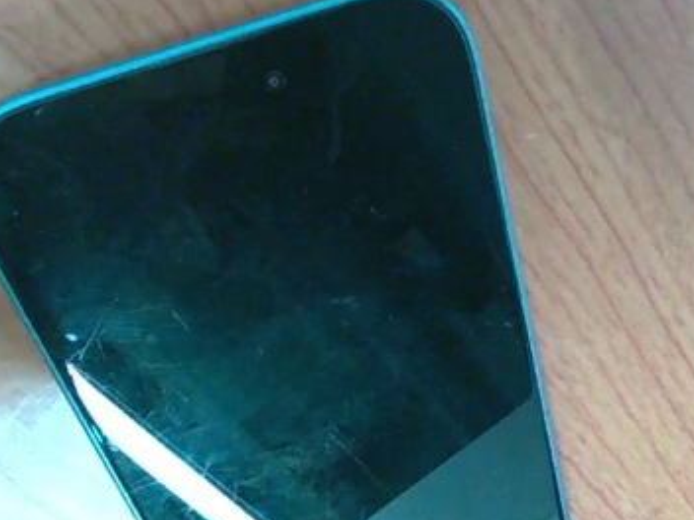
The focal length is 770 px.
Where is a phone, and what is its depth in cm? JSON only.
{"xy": [241, 229], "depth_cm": 10.9}
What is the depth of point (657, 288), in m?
0.146
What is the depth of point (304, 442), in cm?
12.6
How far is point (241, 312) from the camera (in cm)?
11.4
